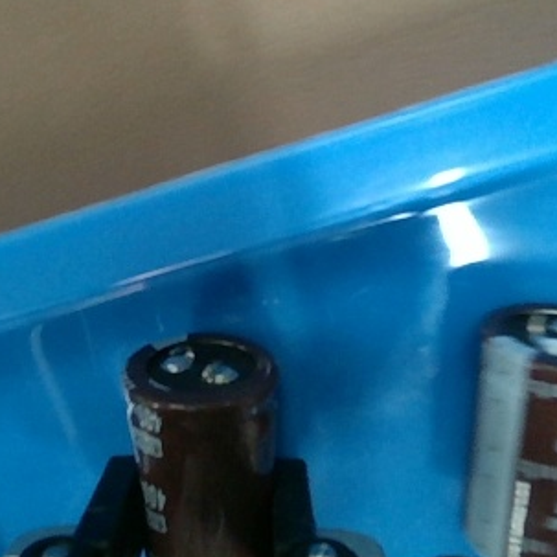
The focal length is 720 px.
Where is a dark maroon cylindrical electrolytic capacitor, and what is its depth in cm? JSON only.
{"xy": [201, 399], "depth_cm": 12.5}
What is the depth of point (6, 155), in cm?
14.6
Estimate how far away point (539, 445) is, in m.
0.126
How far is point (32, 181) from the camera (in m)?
0.147
